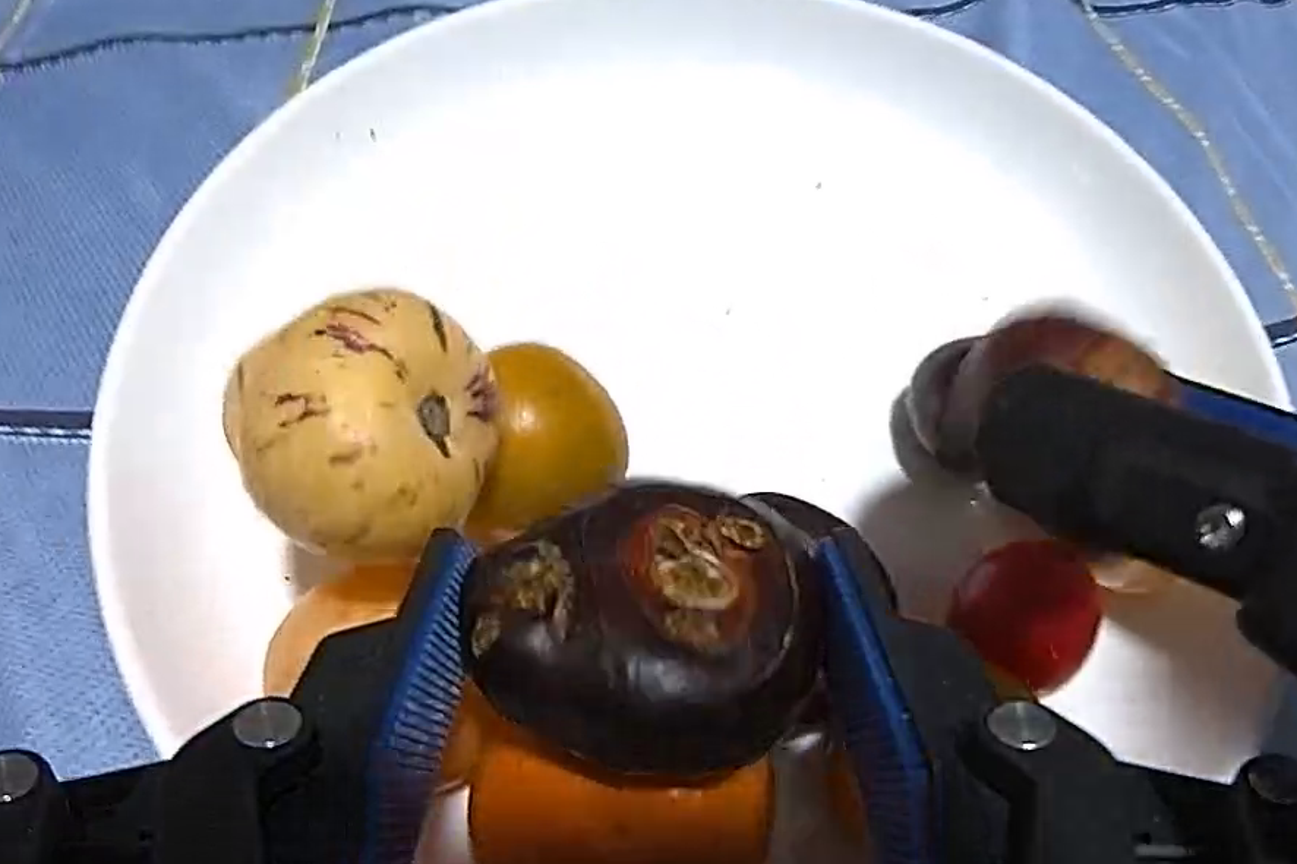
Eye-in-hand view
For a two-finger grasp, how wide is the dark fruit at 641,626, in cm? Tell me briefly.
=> Roughly 4.4 centimetres.
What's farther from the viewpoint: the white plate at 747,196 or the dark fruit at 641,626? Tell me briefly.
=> The white plate is more distant.
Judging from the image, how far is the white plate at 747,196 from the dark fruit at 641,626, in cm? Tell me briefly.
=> Somewhere around 15.3 centimetres.
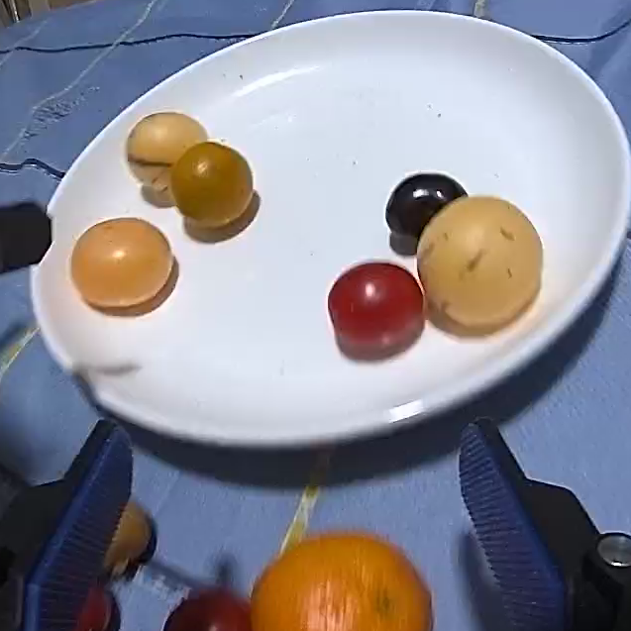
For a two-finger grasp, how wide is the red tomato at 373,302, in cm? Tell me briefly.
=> Roughly 3.1 centimetres.
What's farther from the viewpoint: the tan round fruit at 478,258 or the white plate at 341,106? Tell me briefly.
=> The white plate is more distant.
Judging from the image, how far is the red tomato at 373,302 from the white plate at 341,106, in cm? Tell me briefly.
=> Somewhere around 15.4 centimetres.
